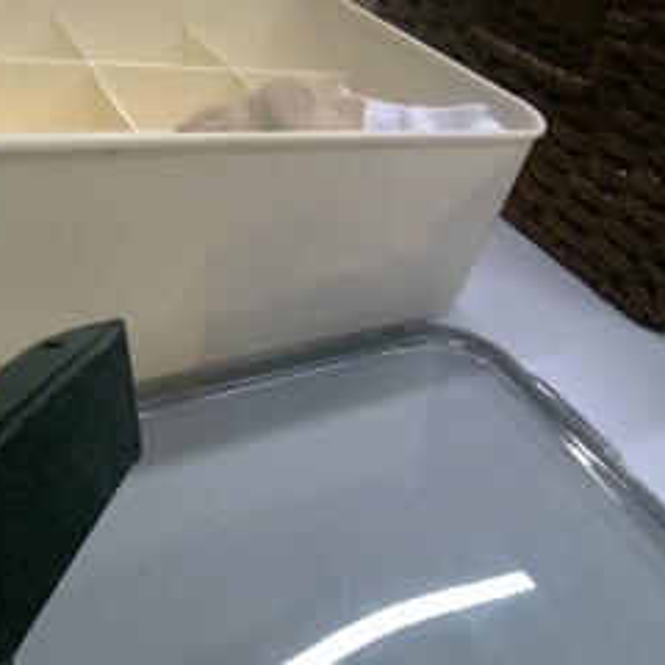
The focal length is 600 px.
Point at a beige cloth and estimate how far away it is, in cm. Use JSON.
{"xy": [284, 106], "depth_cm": 16.6}
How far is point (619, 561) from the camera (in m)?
0.159
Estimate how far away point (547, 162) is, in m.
0.285
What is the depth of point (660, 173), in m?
0.239
